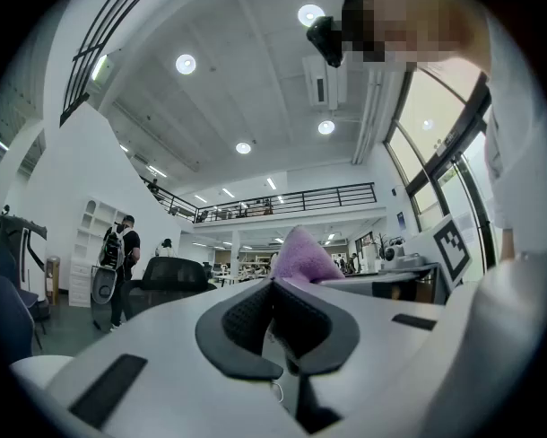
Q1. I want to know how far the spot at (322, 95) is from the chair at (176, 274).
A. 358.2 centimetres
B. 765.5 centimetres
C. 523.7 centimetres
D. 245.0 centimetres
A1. A

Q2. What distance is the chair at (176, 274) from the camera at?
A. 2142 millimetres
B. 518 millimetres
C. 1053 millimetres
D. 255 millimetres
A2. B

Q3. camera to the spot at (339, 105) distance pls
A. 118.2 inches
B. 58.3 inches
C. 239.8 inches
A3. A

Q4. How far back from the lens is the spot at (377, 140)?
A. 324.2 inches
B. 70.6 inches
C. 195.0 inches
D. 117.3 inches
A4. D

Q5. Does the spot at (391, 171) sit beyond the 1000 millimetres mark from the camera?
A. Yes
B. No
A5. A

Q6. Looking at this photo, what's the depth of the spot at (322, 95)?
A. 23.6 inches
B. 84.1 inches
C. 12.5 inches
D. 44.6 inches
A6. B

